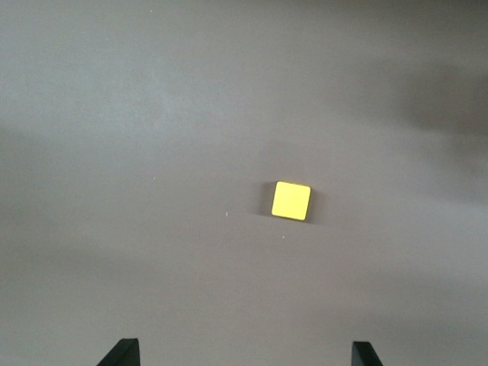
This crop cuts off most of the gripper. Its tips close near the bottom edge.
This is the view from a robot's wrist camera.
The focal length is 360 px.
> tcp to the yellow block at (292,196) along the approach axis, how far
37.9 centimetres
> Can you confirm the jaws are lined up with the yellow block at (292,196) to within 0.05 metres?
No
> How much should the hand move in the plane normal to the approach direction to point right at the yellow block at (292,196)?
4.3 centimetres right / 4.9 centimetres up
